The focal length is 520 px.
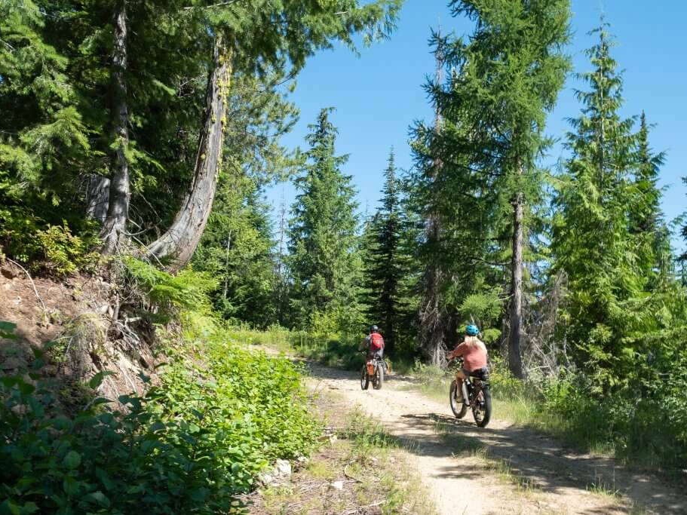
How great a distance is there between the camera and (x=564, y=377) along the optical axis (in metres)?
13.5

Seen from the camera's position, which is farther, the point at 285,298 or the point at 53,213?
the point at 285,298

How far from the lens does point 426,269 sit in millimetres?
19561

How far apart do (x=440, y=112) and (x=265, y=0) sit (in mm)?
8180

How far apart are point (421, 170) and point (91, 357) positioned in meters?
12.4

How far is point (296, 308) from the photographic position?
40.6 m

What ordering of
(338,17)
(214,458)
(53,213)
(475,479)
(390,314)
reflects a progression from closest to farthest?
(214,458) → (475,479) → (53,213) → (338,17) → (390,314)

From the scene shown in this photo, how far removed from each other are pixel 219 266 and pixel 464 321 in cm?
991

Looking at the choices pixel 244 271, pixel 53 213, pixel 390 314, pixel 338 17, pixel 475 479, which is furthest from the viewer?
pixel 244 271

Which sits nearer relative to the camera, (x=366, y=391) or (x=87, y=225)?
(x=87, y=225)

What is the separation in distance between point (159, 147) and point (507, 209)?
8.75 meters

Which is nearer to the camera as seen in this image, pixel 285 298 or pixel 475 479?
pixel 475 479

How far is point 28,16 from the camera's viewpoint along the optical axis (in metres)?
7.12

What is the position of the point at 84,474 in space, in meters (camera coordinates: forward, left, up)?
(3.32, 1.64, -1.38)

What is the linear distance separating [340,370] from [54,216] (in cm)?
1366

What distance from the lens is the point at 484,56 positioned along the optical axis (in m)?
14.1

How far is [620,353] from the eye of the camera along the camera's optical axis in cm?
1369

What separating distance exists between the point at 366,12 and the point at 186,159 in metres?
5.45

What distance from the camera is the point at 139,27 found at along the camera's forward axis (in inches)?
343

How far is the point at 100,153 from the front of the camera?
7.69 metres

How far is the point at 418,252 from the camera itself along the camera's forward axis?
16.8m

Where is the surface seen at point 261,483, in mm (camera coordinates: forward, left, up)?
(5799, 912, -2512)

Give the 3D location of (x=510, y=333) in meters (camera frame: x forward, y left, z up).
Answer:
(14.61, -4.71, -2.14)
